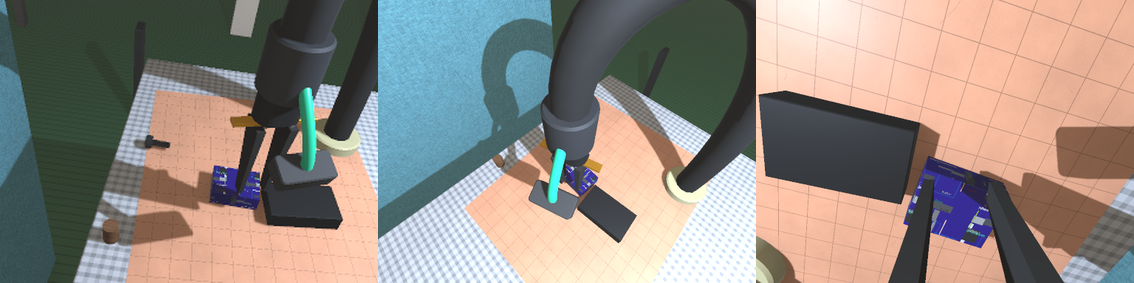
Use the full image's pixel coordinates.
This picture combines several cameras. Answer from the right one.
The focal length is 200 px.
Let me know whether the box at pixel column 956, row 203 is farther from the camera than 0.077 meters. Return JSON. -> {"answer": true}
distance camera pixel column 1040, row 88
[m] Return JSON. -> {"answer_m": 0.153}
How far from the camera would you say pixel column 1051, row 181 is, in m? Return JSON. -> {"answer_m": 0.182}
Camera-to-pixel column 884, row 73 range, in m? Return JSON. -> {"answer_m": 0.151}
Compare the depth of pixel column 803, row 241 and pixel column 804, row 92. Which is farther? Return JSON. -> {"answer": "pixel column 803, row 241"}
distance from camera to pixel column 786, row 31, in m? Return JSON. -> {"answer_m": 0.142}
How far do you reckon pixel column 884, row 73 is from pixel column 803, row 241, in m? Return JSON. -> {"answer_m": 0.200}
Depth estimate for pixel column 983, row 168, please. [m] Return JSON. -> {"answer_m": 0.178}
